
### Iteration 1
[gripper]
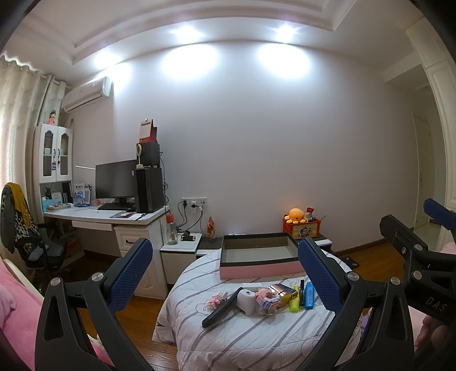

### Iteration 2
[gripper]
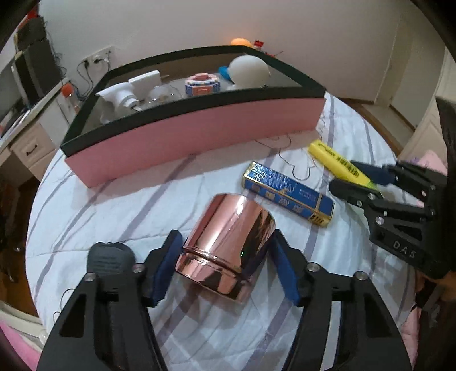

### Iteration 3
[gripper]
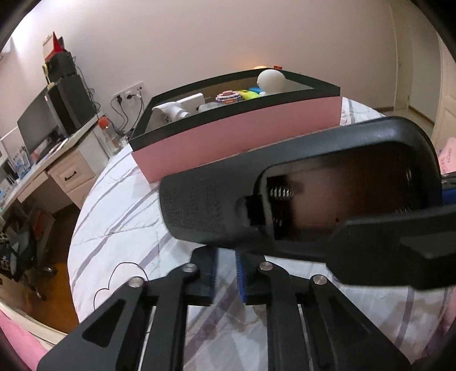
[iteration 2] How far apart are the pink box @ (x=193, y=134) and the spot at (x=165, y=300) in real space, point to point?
Around 0.14 m.
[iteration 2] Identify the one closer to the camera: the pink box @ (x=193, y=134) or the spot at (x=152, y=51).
The pink box @ (x=193, y=134) is closer.
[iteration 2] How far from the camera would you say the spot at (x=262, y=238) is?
Looks like 0.10 m.
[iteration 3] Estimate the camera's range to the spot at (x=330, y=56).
1.11 m from the camera.
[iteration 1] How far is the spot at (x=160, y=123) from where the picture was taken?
Estimated at 1.61 m.
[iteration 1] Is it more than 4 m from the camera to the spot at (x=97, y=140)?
no
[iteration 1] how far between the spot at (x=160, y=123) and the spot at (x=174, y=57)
Approximately 0.83 m.
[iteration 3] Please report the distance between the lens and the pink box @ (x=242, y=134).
Estimated at 0.19 m.
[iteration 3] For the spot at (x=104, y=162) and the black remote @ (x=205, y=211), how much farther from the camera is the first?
Just about 0.84 m.
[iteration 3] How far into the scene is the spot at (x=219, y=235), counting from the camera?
Approximately 0.08 m.
